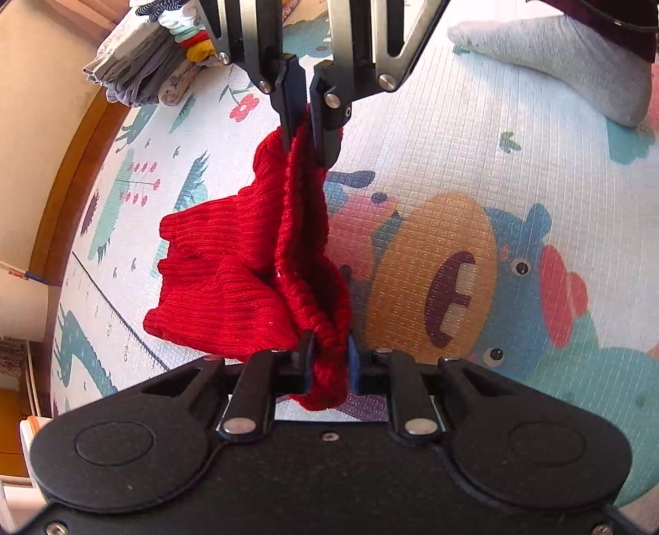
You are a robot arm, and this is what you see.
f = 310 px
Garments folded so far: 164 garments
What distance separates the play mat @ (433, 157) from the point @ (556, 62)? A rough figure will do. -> ~171 mm
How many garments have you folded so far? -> I have folded 164 garments so far.
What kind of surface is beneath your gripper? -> It's a pale, textured floor mat printed with colourful cartoon animals and plants.
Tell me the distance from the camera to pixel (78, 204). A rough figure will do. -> ~826 mm
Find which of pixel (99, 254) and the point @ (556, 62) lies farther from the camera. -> Pixel (99, 254)
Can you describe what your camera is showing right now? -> My gripper is holding a bunched-up red knitted item above a colourful cartoon-patterned mat, with a pile of folded fabric and someone's grey-socked foot nearby.
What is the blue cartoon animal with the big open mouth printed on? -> A play mat
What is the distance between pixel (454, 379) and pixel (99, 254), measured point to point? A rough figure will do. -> ~763 mm
